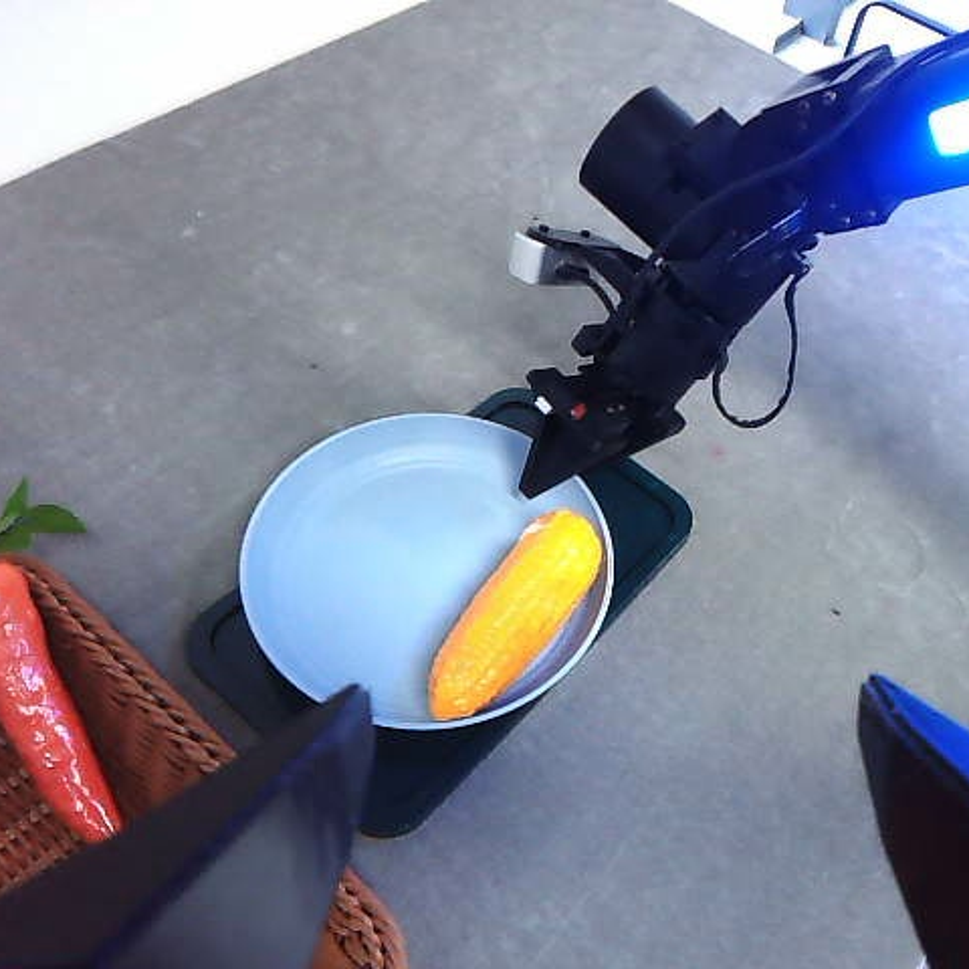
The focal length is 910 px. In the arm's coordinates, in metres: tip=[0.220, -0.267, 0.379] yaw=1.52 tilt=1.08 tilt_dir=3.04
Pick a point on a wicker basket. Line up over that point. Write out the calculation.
Wicker basket: pixel (140, 749)
Spot straight below the gripper: below the image
Error right in the image ≈ -0.192 m
Error up in the image ≈ 0.127 m
Image right, in the arm's axes = (cos(yaw), sin(yaw)) = (cos(1.52), sin(1.52)) = (0.051, 0.999)
Image up, in the arm's axes = (-sin(yaw), cos(yaw)) = (-0.999, 0.051)
Move = error right * image right + error up * image up = -0.192 * (0.051, 0.999) + 0.127 * (-0.999, 0.051) = (-0.137, -0.185) m
New position = tip + move = (0.220, -0.267) + (-0.137, -0.185) = (0.083, -0.452) m
Distance to move = sqrt((-0.137)^2 + (-0.185)^2) = 0.230 m
Lined up before moving (within 0.02 m)? 0.230 >= 0.02, so no
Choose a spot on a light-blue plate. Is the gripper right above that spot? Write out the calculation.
Light-blue plate: pixel (362, 544)
Spot straight below the gripper: below the image
Error right in the image ≈ -0.122 m
Error up in the image ≈ 0.270 m
Image right, in the arm's axes = (cos(yaw), sin(yaw)) = (cos(1.52), sin(1.52)) = (0.051, 0.999)
Image up, in the arm's axes = (-sin(yaw), cos(yaw)) = (-0.999, 0.051)
Move = error right * image right + error up * image up = -0.122 * (0.051, 0.999) + 0.270 * (-0.999, 0.051) = (-0.276, -0.108) m
New position = tip + move = (0.220, -0.267) + (-0.276, -0.108) = (-0.056, -0.375) m
Distance to move = sqrt((-0.276)^2 + (-0.108)^2) = 0.296 m
Lined up (within 0.02 m)? 0.296 >= 0.02, so no
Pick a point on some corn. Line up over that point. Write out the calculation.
Corn: pixel (521, 610)
Spot straight below the gripper: below the image
Error right in the image ≈ -0.025 m
Error up in the image ≈ 0.211 m
Image right, in the arm's axes = (cos(yaw), sin(yaw)) = (cos(1.52), sin(1.52)) = (0.051, 0.999)
Image up, in the arm's axes = (-sin(yaw), cos(yaw)) = (-0.999, 0.051)
Move = error right * image right + error up * image up = -0.025 * (0.051, 0.999) + 0.211 * (-0.999, 0.051) = (-0.212, -0.014) m
New position = tip + move = (0.220, -0.267) + (-0.212, -0.014) = (0.008, -0.281) m
Distance to move = sqrt((-0.212)^2 + (-0.014)^2) = 0.212 m
Lined up before moving (within 0.02 m)? 0.212 >= 0.02, so no
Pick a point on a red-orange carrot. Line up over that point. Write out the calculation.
Red-orange carrot: pixel (29, 687)
Spot straight below the gripper: below the image
Error right in the image ≈ -0.238 m
Error up in the image ≈ 0.142 m
Image right, in the arm's axes = (cos(yaw), sin(yaw)) = (cos(1.52), sin(1.52)) = (0.051, 0.999)
Image up, in the arm's axes = (-sin(yaw), cos(yaw)) = (-0.999, 0.051)
Move = error right * image right + error up * image up = -0.238 * (0.051, 0.999) + 0.142 * (-0.999, 0.051) = (-0.154, -0.231) m
New position = tip + move = (0.220, -0.267) + (-0.154, -0.231) = (0.066, -0.498) m
Distance to move = sqrt((-0.154)^2 + (-0.231)^2) = 0.278 m
Lined up before moving (within 0.02 m)? 0.278 >= 0.02, so no
